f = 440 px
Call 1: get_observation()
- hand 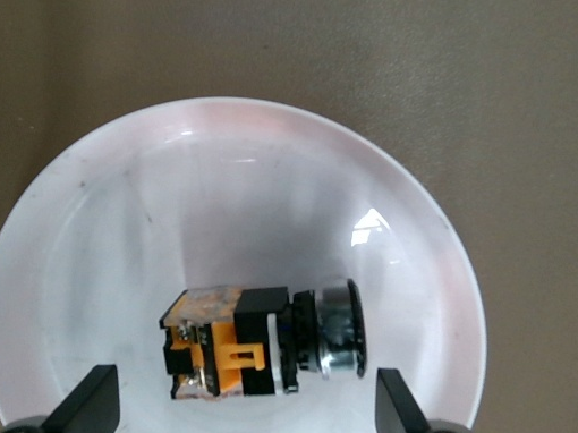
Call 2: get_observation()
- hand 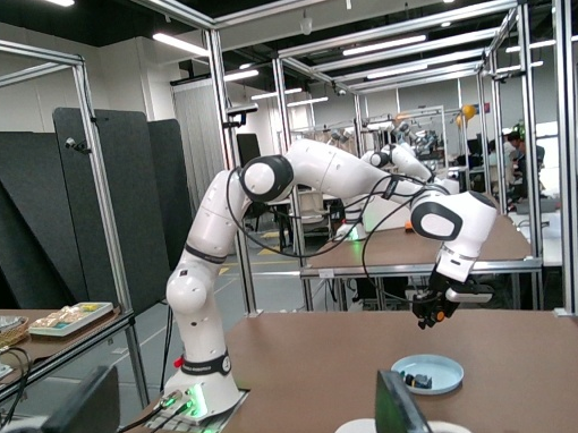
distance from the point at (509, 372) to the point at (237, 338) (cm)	90.0
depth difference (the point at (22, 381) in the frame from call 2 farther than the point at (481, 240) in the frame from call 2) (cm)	52.7
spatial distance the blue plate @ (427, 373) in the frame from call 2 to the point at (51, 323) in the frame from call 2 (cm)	155.7
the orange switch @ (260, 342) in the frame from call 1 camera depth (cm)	13.8
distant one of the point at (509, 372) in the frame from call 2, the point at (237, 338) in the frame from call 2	point at (237, 338) in the frame from call 2
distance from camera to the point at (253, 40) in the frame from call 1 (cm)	16.0
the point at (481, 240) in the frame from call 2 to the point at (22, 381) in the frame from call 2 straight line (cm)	153.5
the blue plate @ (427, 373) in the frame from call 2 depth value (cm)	117.6
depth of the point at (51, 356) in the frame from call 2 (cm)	163.1
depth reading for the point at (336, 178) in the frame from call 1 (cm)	15.9
